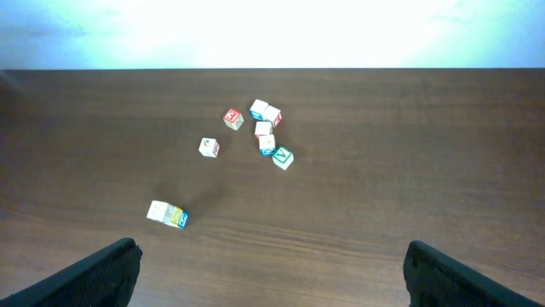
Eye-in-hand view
Tell me how much farther the gripper must advance to line up with the block at [165, 213]. Measure in inches. Answer: ~12.2 in
Quick one: lateral offset from the jaws to the block at [165, 213], in inches? Answer: 7.1 in left
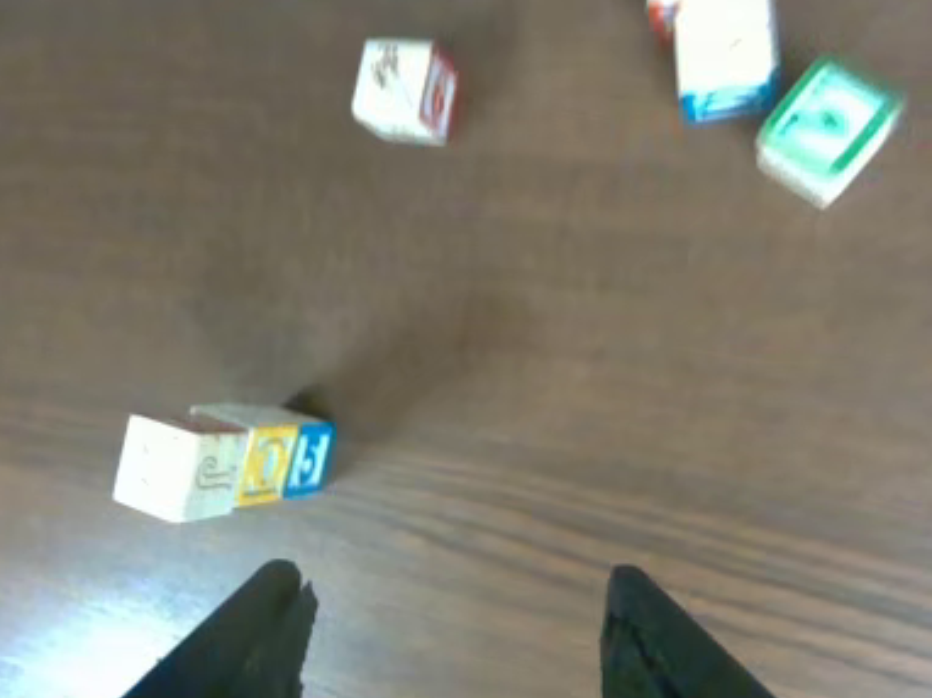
Tell me how much farther the gripper must advance to line up with the block at [830, 123]. Measure in inches. Answer: ~7.3 in
Quick one: lateral offset from the jaws to the block at [830, 123], in inches? Answer: 4.8 in right
